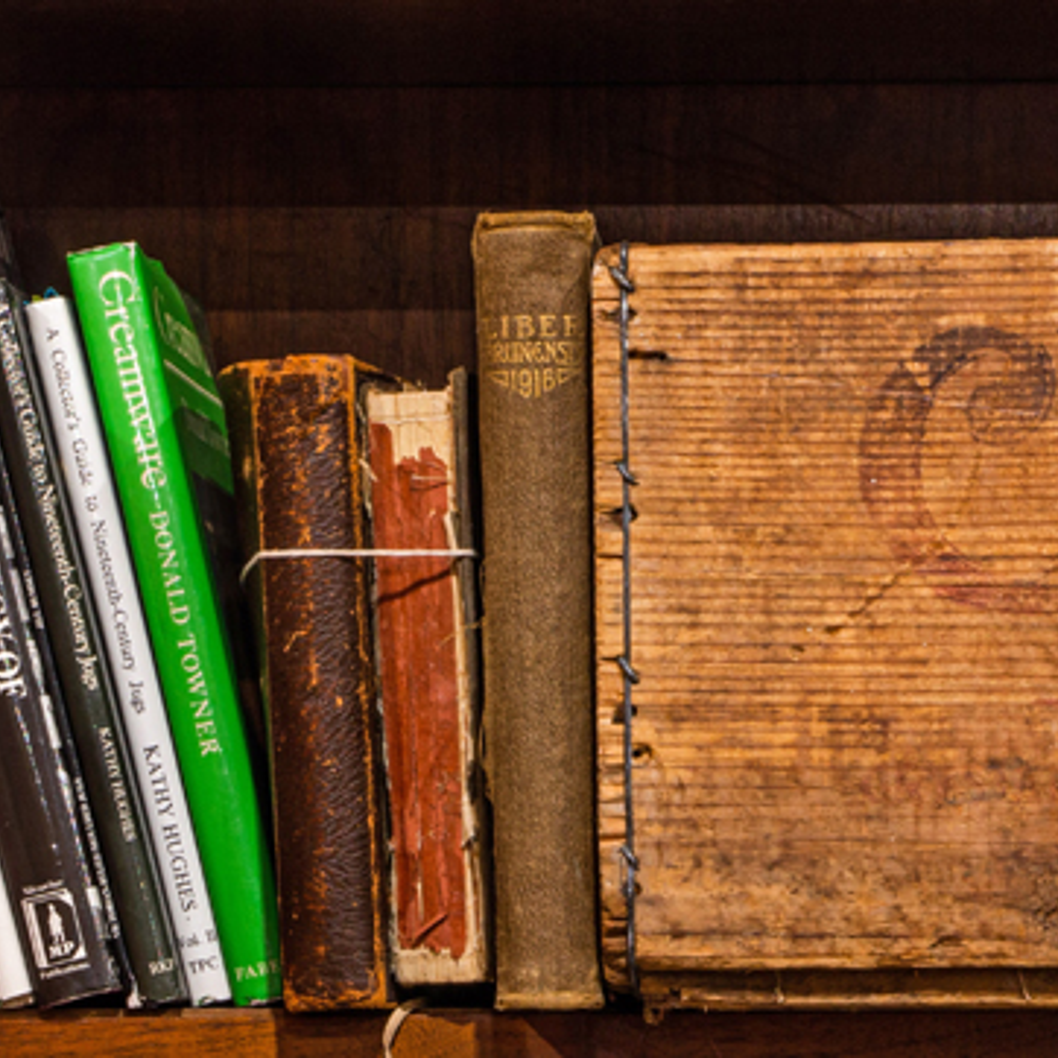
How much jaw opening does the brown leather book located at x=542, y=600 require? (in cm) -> Roughly 3.1 centimetres.
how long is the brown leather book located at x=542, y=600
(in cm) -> Around 24.0 centimetres long.
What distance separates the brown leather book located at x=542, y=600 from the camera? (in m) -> Maybe 0.578 metres.
